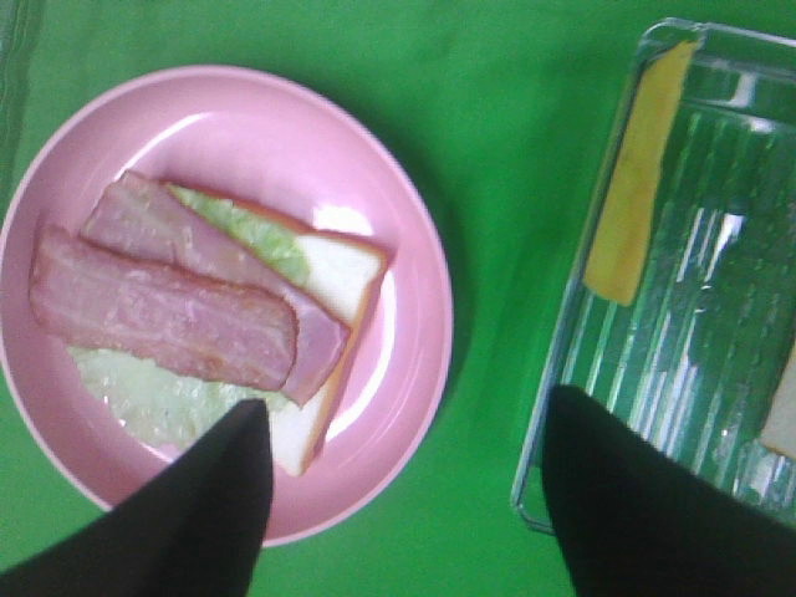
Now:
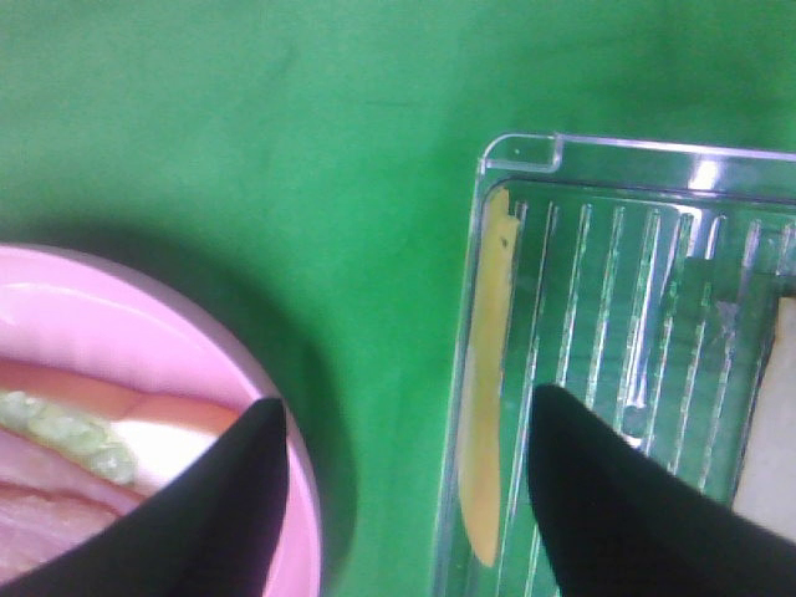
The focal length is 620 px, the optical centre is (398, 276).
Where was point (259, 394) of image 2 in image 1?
[426, 217]
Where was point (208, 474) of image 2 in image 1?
on the gripper
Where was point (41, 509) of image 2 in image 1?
[231, 296]
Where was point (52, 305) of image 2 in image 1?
[251, 147]
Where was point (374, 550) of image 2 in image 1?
[479, 389]
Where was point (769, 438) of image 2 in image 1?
out of view
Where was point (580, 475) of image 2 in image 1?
on the gripper
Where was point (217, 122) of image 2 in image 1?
[407, 14]
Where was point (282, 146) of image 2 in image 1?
[457, 38]
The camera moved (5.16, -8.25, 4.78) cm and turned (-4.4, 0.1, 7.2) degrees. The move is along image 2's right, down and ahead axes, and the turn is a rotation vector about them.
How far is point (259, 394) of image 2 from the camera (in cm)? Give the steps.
Match in image 1: (426, 217)
Lens distortion: small
With the camera's turn undone = (426, 217) rotated by (4.4, -0.1, -7.2) degrees = (415, 166)
Parallax in y = 166 - 394 = -228 px
Pixels from centre = 166 - 276 = -110 px
Depth = (focal length * move down - pixels from centre * move ahead) / parallax = (620 * (-8.25) - (-110) * 4.78) / (-228) = (-5115 - (-525.8)) / (-228) = -4589.2 / (-228) = 20.1 cm
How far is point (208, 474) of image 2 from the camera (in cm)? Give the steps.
Match in image 1: it moves with the camera, so can't triangulate
Depth by eye ≈ 8.8 cm
